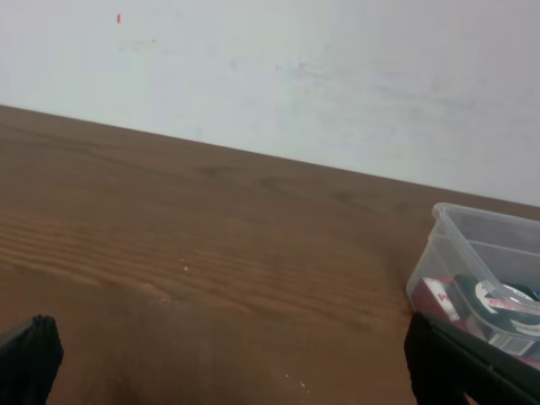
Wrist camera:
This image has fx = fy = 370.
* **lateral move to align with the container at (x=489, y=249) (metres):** right by 0.265
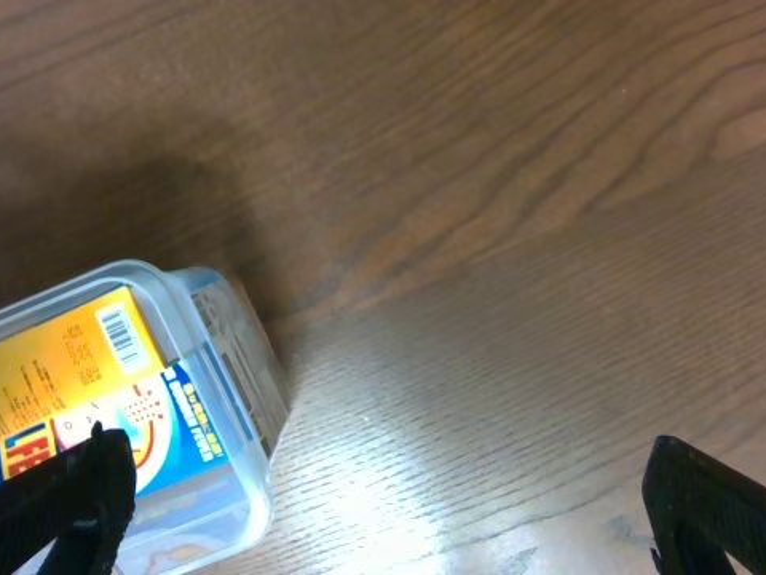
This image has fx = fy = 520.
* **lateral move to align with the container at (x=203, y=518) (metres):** left by 0.092
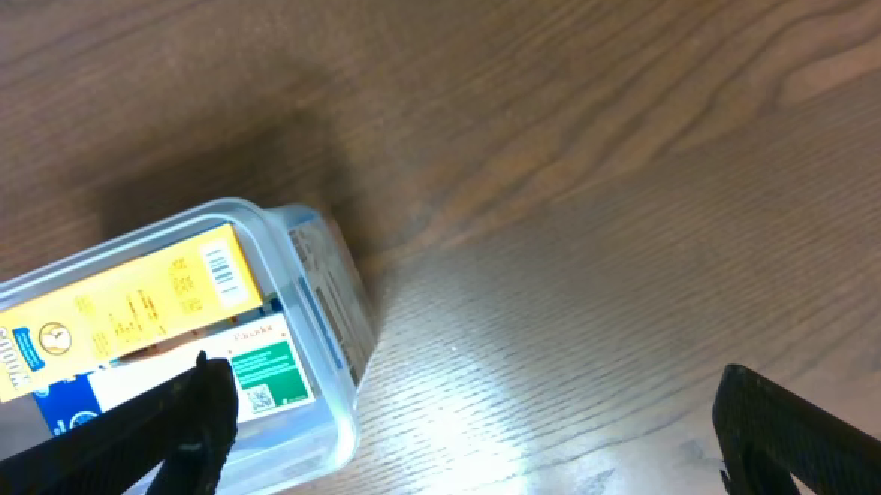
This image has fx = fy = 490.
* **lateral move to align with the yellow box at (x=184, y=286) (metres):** left by 0.131
